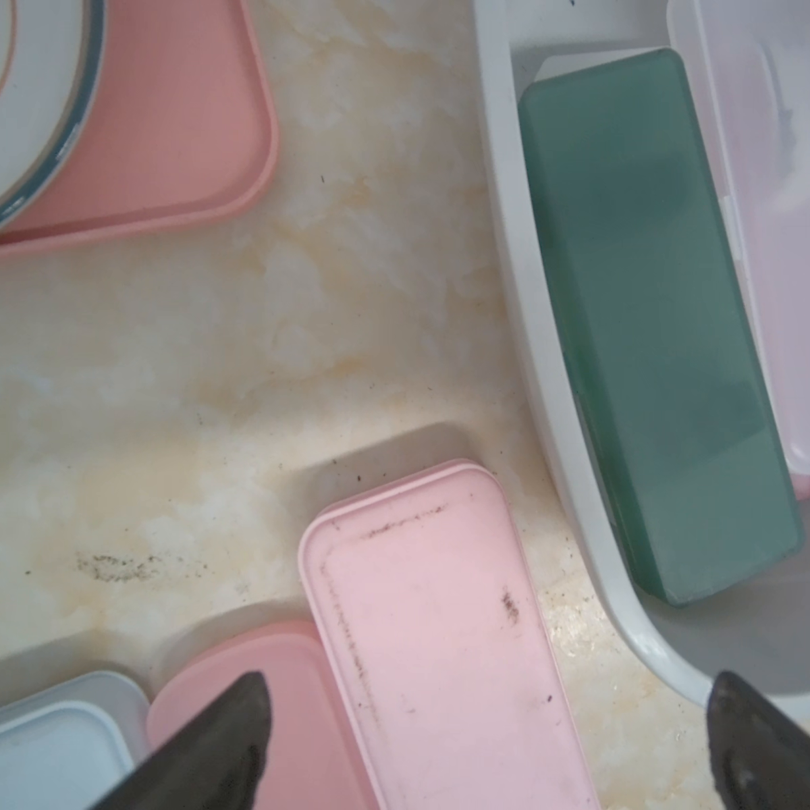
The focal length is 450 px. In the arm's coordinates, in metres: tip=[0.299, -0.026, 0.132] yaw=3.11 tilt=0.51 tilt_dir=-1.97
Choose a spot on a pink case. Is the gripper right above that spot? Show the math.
Pink case: at (412, 566)
Spot straight below the gripper: (429, 556)
Gap right in the picture ~ -0.007 m
Gap up in the picture ~ -0.003 m
Picture right, in the arm's axes = (cos(yaw), sin(yaw)) = (cos(3.11), sin(3.11)) = (-1.000, 0.032)
Picture up, in the arm's axes = (-sin(yaw), cos(yaw)) = (-0.032, -1.000)
Move = gap right * picture right + gap up * picture up = -0.007 * (-1.000, 0.032) + (-0.003) * (-0.032, -1.000) = (0.007, 0.003) m
New position = tip + move = (0.299, -0.026) + (0.007, 0.003) = (0.306, -0.023) m
Distance to move = sqrt(0.007**2 + 0.003**2) = 0.008 m
Lined up (within 0.02 m)? 0.008 < 0.02, so yes
